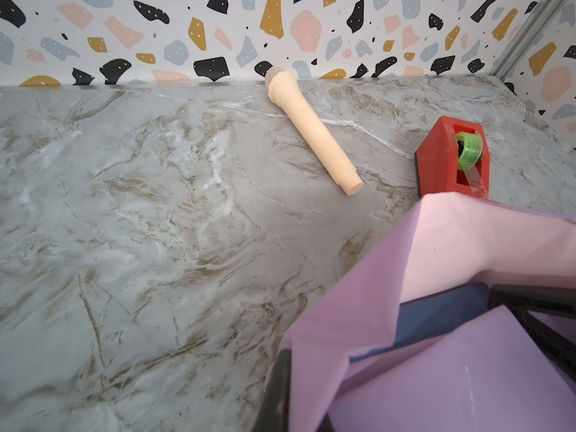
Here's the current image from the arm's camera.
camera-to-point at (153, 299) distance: 23.2cm
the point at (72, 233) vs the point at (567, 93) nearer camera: The point at (72, 233)
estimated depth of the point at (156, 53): 41.1cm
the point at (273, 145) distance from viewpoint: 35.9cm
